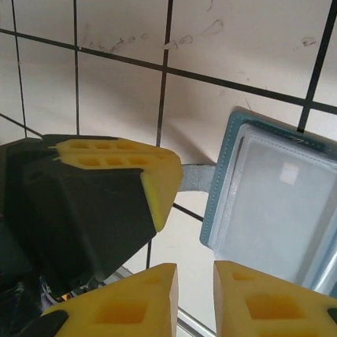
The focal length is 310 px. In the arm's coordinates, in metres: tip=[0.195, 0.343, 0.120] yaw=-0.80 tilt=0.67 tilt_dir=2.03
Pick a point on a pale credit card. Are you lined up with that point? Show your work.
Pale credit card: pixel (283, 201)
Spot straight below the gripper: (303, 187)
Gap right in the picture ≈ -0.011 m
Gap up in the picture ≈ -0.011 m
Picture right, in the arm's axes = (cos(yaw), sin(yaw)) = (cos(-0.80), sin(-0.80)) = (0.697, -0.717)
Picture up, in the arm's axes = (-sin(yaw), cos(yaw)) = (0.717, 0.697)
Move = gap right × picture right + gap up × picture up = -0.011 × (0.697, -0.717) + (-0.011) × (0.717, 0.697) = (-0.016, 0.000) m
New position = tip + move = (0.195, 0.343) + (-0.016, 0.000) = (0.179, 0.343) m
Length of the move = √((-0.016)² + 0.000²) = 0.016 m
Lined up (within 0.02 m)? 0.016 < 0.02, so yes
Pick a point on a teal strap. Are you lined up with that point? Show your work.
Teal strap: pixel (195, 178)
Spot straight below the gripper: (303, 187)
Gap right in the picture ≈ -0.078 m
Gap up in the picture ≈ -0.012 m, ignoring height (the point only appears above the landing spot because of the viewpoint)
Picture right, in the arm's axes = (cos(yaw), sin(yaw)) = (cos(-0.80), sin(-0.80)) = (0.697, -0.717)
Picture up, in the arm's axes = (-sin(yaw), cos(yaw)) = (0.717, 0.697)
Move = gap right × picture right + gap up × picture up = -0.078 × (0.697, -0.717) + (-0.012) × (0.717, 0.697) = (-0.063, 0.048) m
New position = tip + move = (0.195, 0.343) + (-0.063, 0.048) = (0.132, 0.391) m
Length of the move = √((-0.063)² + 0.048²) = 0.079 m
Lined up (within 0.02 m)? 0.079 ≥ 0.02, so no
